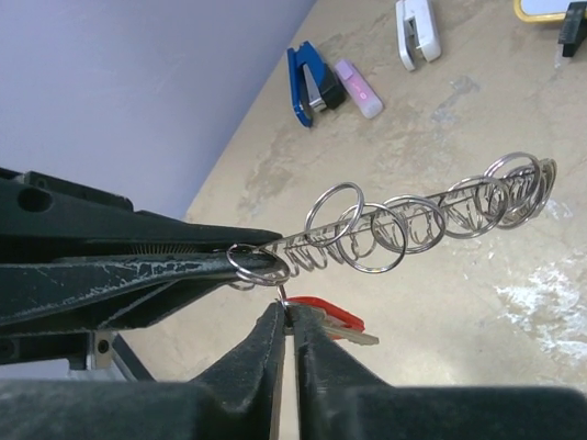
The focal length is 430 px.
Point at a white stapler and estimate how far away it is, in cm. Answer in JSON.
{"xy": [416, 27], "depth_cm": 48.4}
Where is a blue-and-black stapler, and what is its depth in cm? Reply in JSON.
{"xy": [316, 88], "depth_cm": 55.7}
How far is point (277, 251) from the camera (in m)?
0.17
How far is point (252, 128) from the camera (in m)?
0.66
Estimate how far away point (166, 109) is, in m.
0.63
